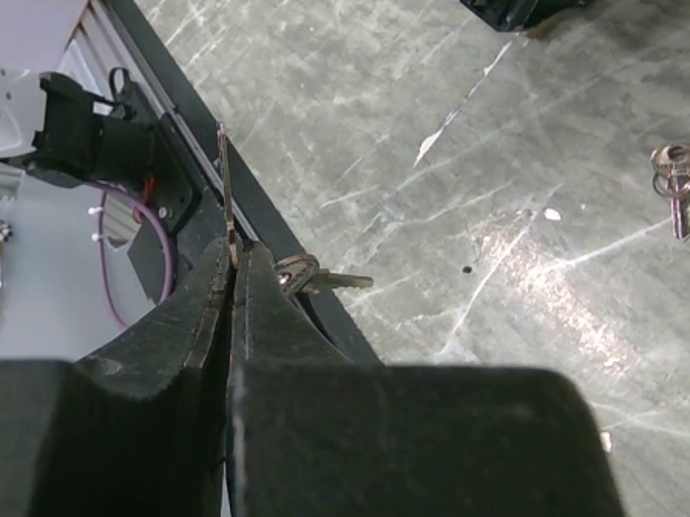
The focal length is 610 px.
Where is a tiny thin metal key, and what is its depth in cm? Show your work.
Pixel: (678, 164)
Edge pixels: (679, 142), (679, 239)
Span in pixels = 239 - 142 = 97 px
True span ≈ 4.3 cm
Distance = focal length × true span / span in pixels = 610 × 4.3 / 97 = 27.0 cm
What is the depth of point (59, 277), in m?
0.716
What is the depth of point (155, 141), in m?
0.590
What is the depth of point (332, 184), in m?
0.423
